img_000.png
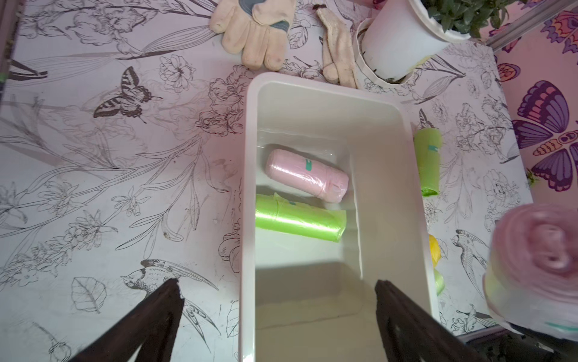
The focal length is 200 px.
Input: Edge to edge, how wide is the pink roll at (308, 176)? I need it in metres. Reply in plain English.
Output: In reality, the pink roll at (308, 176) is 0.049m wide.
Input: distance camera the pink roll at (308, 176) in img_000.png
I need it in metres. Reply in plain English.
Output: The picture puts the pink roll at (308, 176) in img_000.png at a depth of 0.316m.
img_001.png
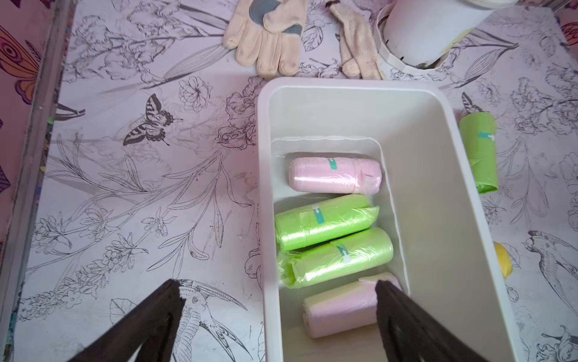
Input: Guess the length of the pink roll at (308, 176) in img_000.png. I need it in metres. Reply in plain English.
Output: Physically, the pink roll at (308, 176) in img_000.png is about 0.137m in length.
